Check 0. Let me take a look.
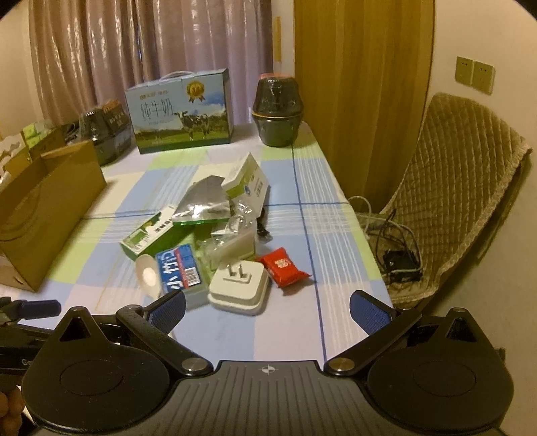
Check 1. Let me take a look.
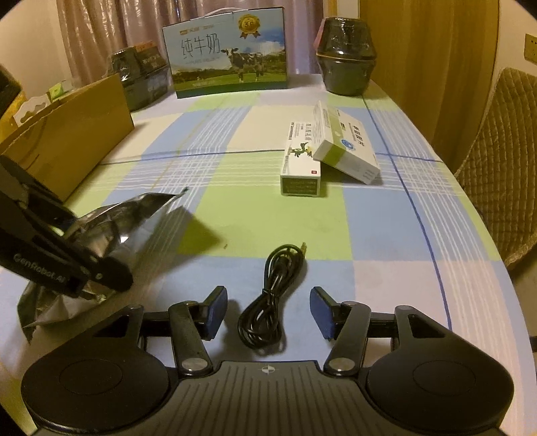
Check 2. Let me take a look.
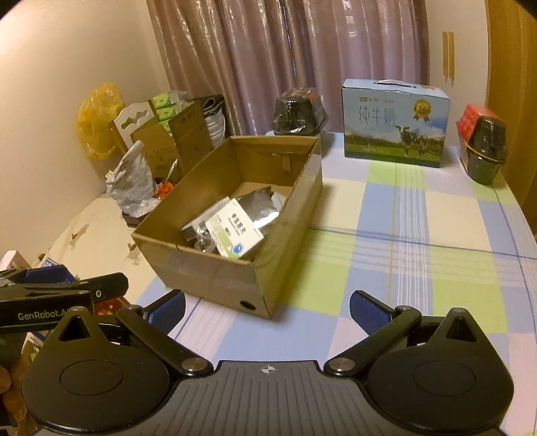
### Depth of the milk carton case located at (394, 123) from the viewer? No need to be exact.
52 cm

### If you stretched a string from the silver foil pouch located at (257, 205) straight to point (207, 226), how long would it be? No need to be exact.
10 cm

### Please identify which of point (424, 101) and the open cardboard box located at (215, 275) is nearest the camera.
The open cardboard box located at (215, 275)

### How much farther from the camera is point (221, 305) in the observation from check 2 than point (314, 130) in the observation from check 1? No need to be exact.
12 cm

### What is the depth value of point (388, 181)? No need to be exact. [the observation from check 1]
26 cm

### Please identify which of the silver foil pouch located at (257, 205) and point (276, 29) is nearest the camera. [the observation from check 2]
The silver foil pouch located at (257, 205)

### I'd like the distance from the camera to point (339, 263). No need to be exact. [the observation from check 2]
41 cm

